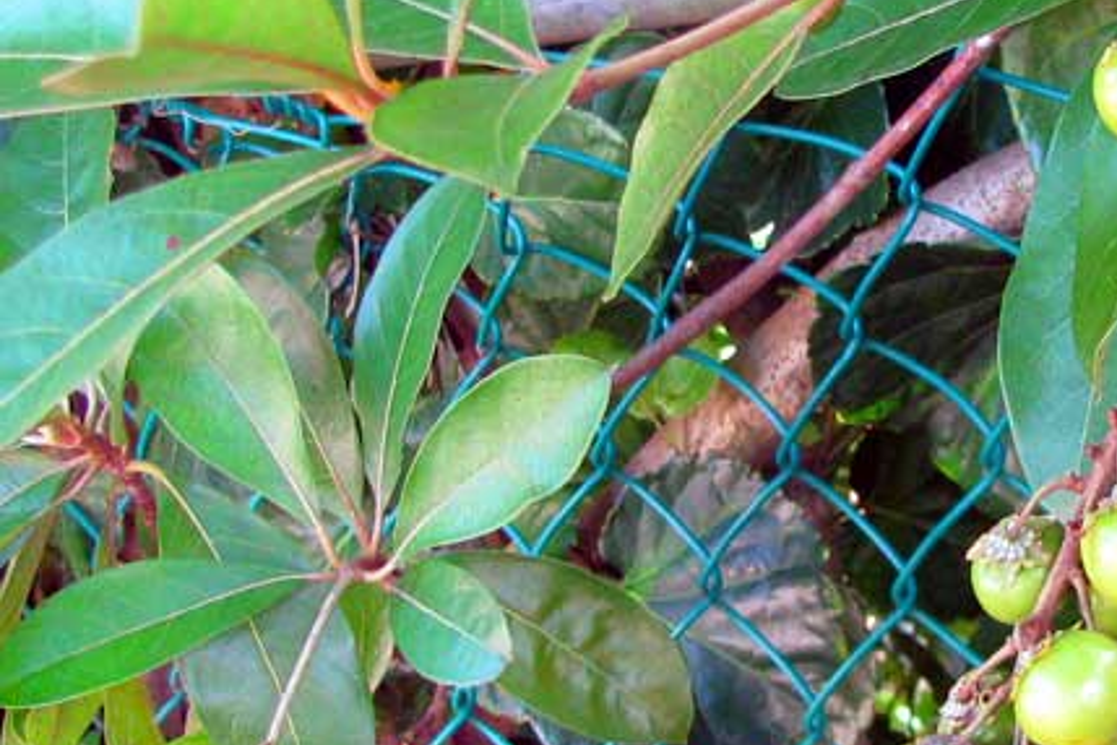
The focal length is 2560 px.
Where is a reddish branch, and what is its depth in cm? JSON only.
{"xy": [813, 214], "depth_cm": 91.4}
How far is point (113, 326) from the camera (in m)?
0.601
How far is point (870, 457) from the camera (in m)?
1.197
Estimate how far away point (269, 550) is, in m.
0.895
